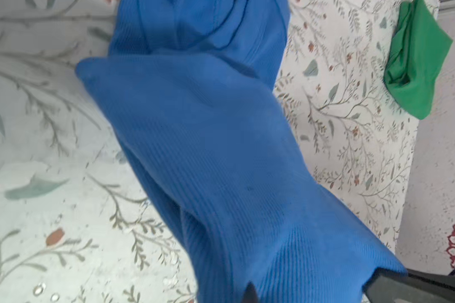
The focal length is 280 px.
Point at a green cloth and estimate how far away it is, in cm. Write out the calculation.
Position in the image: (420, 42)
Edge pixels: (404, 109), (429, 12)
Span in the image = sqrt((429 - 404)^2 + (109 - 12)^2) = 100 px
True span: about 17.0 cm
Distance from the camera = focal length * true span / span in the image = 280 * 17.0 / 100 = 47.6 cm
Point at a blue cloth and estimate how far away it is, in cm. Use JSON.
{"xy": [179, 86], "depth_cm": 16.1}
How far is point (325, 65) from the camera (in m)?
0.357
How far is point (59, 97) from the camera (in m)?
0.170
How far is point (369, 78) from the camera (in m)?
0.444
